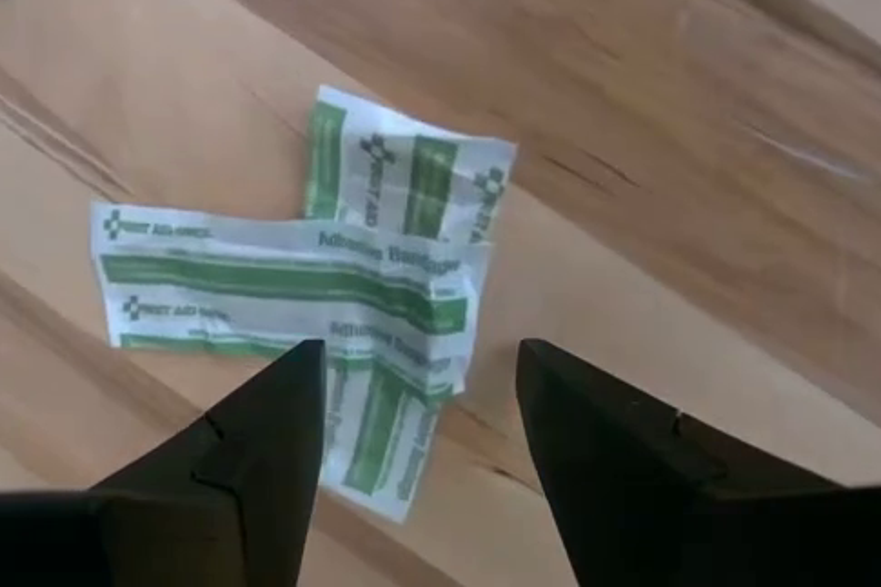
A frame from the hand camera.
Projected onto the approach axis, the distance from the fingertips to the green-and-white packet at (409, 179) comes to 0.007 m.
Depth aside, aligning with the green-and-white packet at (409, 179) needs a move of 0.004 m left and 0.033 m up.
The gap between the jaw tips and the green strip at (433, 151) is about 0.038 m.
